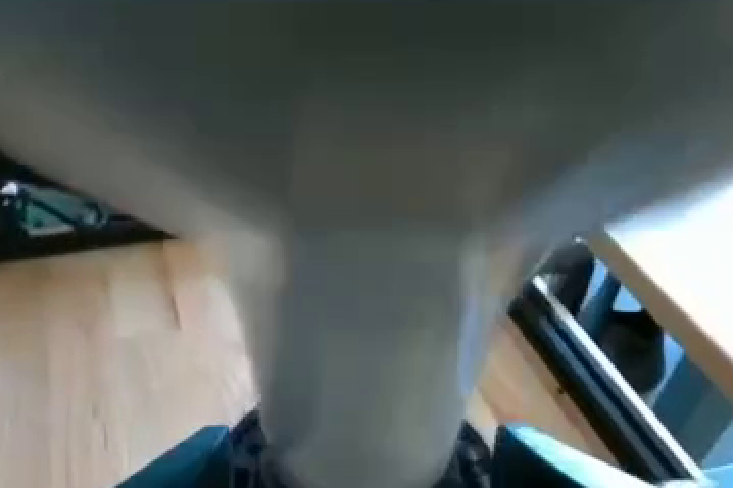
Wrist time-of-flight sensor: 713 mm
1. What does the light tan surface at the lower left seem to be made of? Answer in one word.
Wood
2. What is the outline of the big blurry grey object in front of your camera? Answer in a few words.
Wide top, narrowing downward
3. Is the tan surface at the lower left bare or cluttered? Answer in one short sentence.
The tan surface at the lower left is bare.
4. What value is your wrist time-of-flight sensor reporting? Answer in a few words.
713 mm
